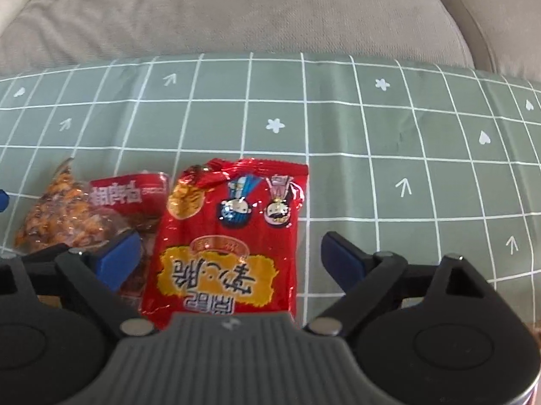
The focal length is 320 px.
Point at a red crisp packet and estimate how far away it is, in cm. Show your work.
Pixel: (228, 230)
Opposite edges: (156, 238), (295, 251)
Size in pixels = sqrt((295 - 156)^2 + (251 - 238)^2) = 140 px
Physical size ≈ 7.8 cm
Depth = focal length * physical size / size in pixels = 320 * 7.8 / 140 = 17.8 cm
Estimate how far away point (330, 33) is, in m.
0.298
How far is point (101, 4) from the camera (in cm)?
36.3
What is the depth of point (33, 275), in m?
0.072
